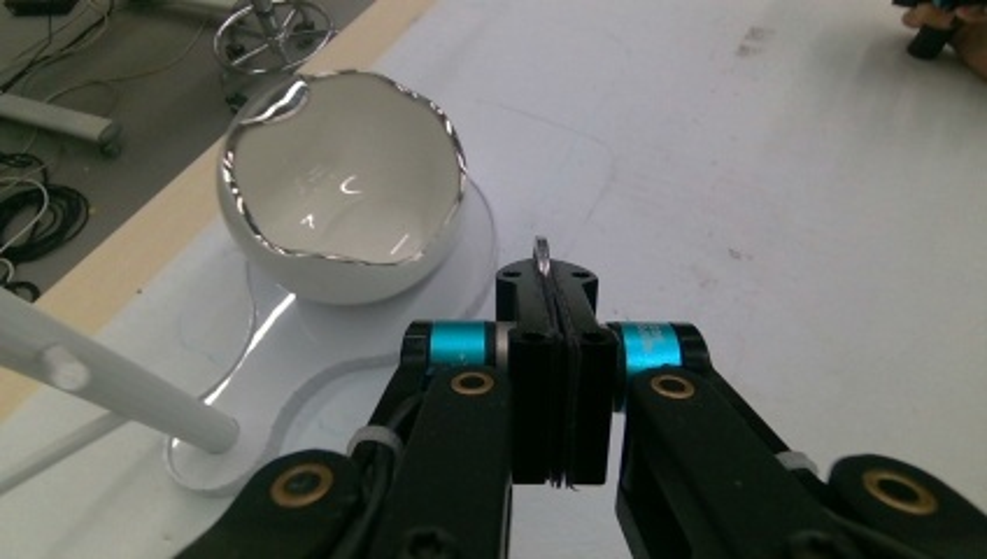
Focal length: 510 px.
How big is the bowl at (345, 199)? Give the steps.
Physical span ≈ 12.5 cm
Opposite edges: (219, 187), (466, 187)
Span in the image = 466 - 219 = 247 px
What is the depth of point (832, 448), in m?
0.276
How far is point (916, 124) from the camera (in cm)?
40.2
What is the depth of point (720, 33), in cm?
46.6
